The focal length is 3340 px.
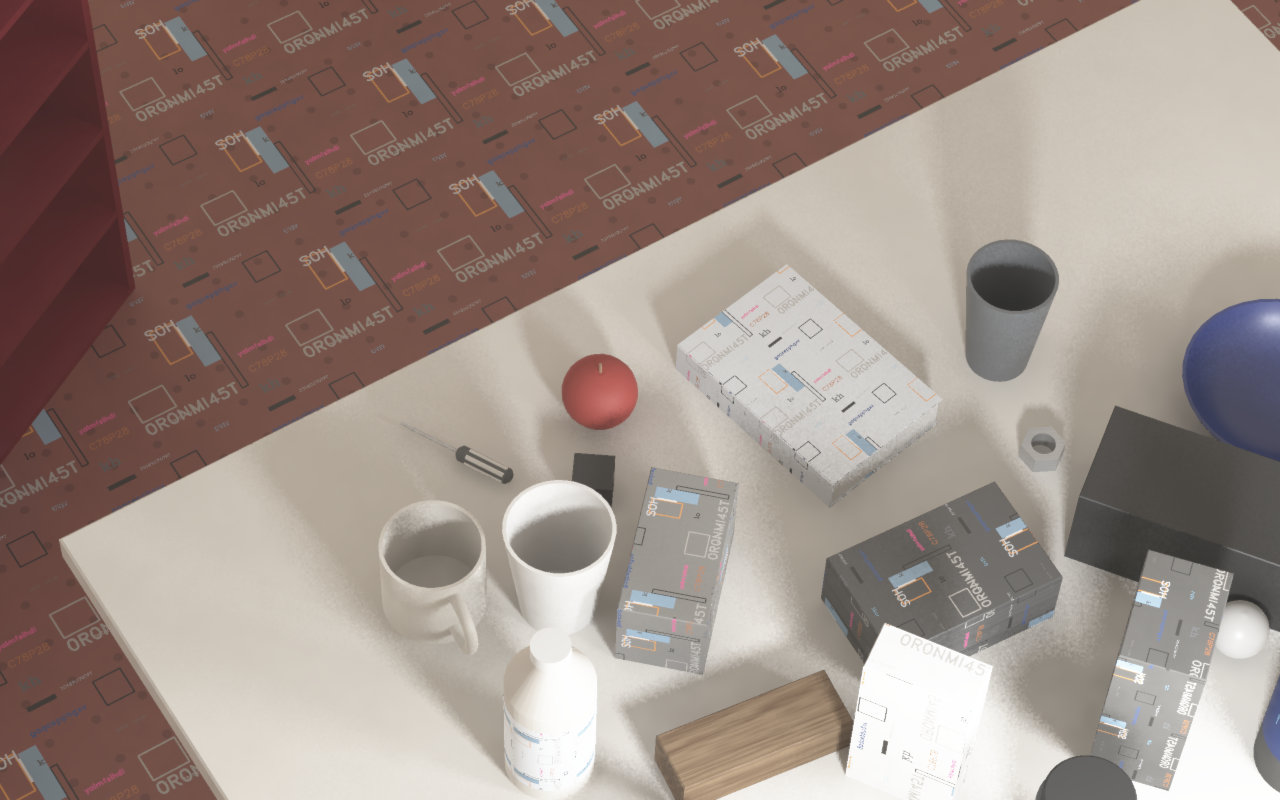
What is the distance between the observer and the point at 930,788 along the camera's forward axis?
98.80 inches

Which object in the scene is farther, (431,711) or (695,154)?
(695,154)

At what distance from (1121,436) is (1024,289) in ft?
0.578

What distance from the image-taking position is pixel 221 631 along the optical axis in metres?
2.608

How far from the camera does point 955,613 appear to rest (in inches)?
100.93

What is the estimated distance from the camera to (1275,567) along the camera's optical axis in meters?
2.567

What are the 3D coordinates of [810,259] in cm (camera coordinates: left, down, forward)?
(-14.4, -11.9, 282.9)

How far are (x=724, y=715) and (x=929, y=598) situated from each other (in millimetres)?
185

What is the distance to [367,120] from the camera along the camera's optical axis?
3.798m

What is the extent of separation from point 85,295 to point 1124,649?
5.158ft

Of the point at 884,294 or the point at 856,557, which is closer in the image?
the point at 856,557

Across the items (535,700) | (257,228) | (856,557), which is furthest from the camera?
(257,228)

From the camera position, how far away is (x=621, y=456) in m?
2.711

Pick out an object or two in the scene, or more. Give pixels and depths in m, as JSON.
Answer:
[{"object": "mug", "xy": [434, 573], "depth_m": 2.639}]

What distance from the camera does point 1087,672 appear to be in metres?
2.609

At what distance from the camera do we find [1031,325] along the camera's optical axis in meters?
2.688

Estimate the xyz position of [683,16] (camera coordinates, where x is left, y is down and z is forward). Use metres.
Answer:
(-0.051, -0.447, 3.898)

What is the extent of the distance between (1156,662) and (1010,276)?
0.437 metres
